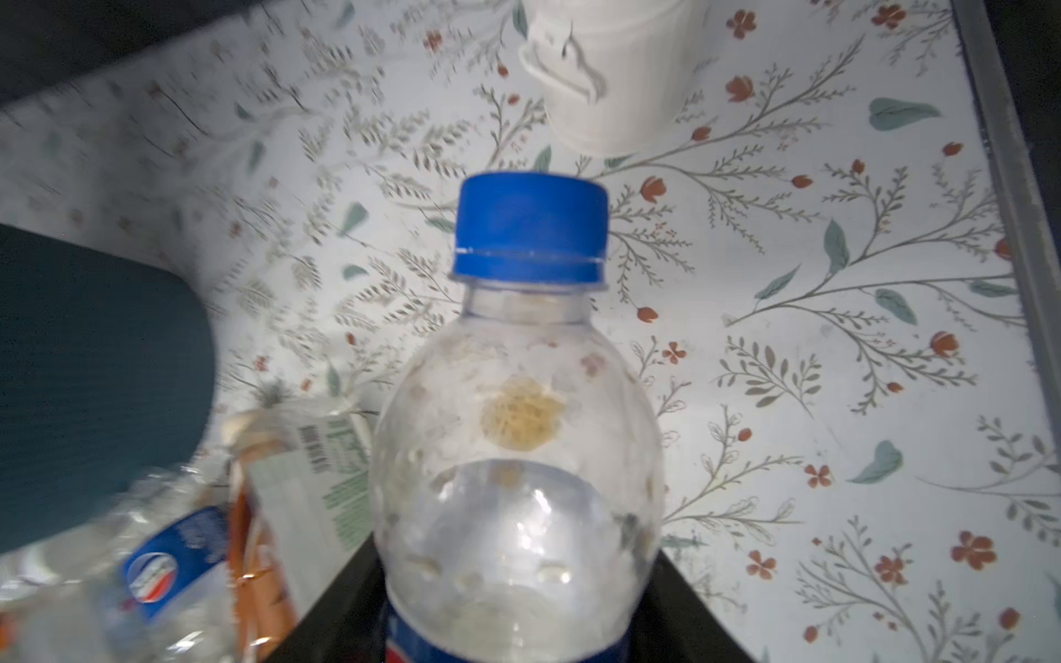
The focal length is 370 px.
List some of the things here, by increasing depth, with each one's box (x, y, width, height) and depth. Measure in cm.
white bucket: [519, 0, 189, 157], 17.2 cm
plastic sausage package: [223, 398, 148, 264], 21.4 cm

